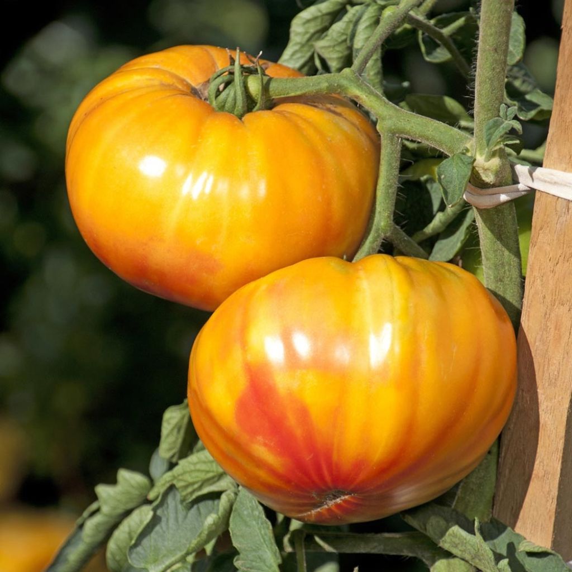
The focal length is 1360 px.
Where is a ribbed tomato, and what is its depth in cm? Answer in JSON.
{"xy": [353, 385], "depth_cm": 39.8}
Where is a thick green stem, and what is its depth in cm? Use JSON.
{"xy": [371, 103], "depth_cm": 43.8}
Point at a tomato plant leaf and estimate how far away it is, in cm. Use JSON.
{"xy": [194, 477], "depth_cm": 47.8}
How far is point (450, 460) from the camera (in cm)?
41.2
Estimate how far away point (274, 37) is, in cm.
62.9
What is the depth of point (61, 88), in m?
0.602
